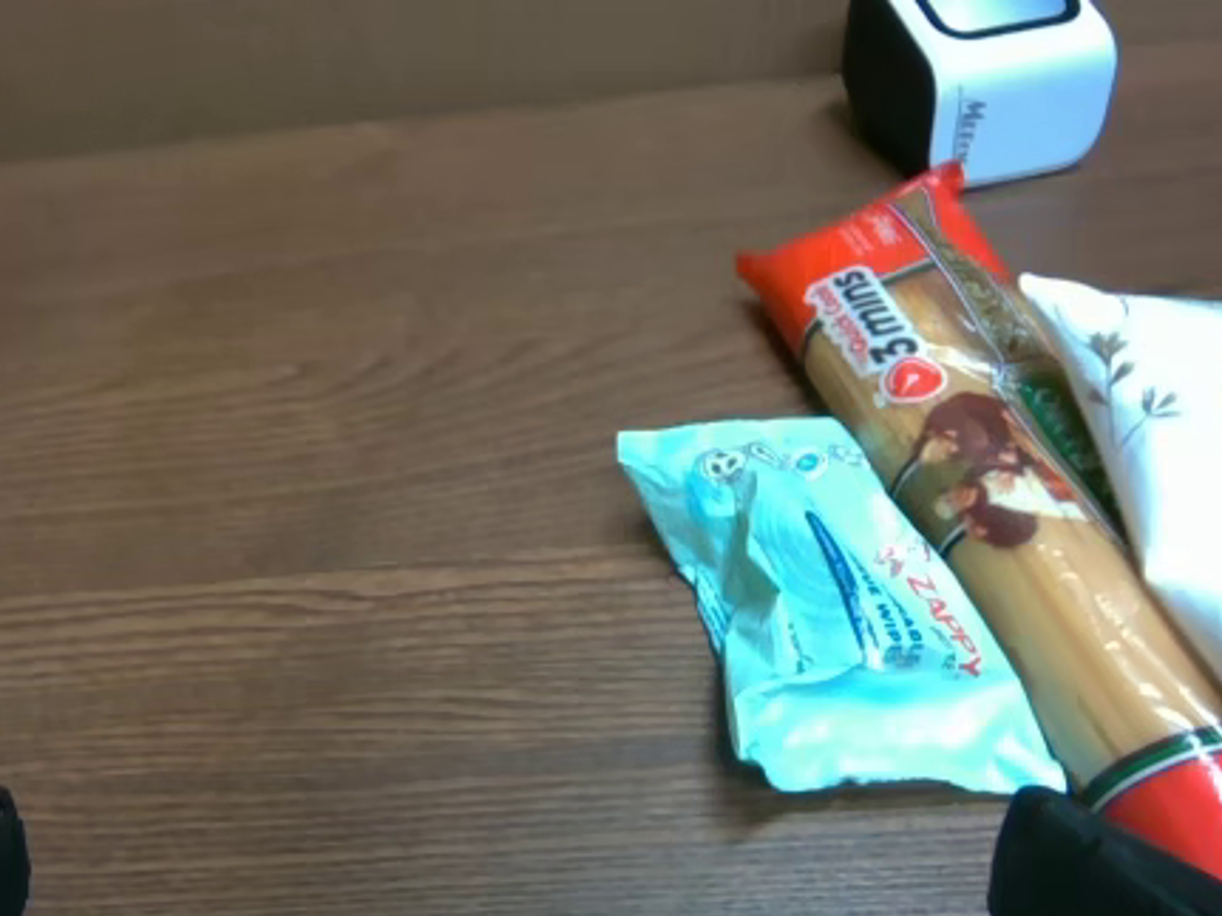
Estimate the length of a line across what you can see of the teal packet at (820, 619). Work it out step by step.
Physical size: about 6.7 cm
Edge pixels: (720, 659), (947, 570)
Size in pixels = sqrt((947 - 720)^2 + (659 - 570)^2) = 244 px
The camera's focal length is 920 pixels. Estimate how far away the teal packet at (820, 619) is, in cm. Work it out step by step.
Depth = focal length * physical size / size in pixels = 920 * 6.7 / 244 = 25.3 cm
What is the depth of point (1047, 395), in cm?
28.6
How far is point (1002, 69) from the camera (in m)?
0.412
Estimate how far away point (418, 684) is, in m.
0.277
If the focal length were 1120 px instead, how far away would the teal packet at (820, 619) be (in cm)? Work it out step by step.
Depth = focal length * physical size / size in pixels = 1120 * 6.7 / 244 = 30.8 cm
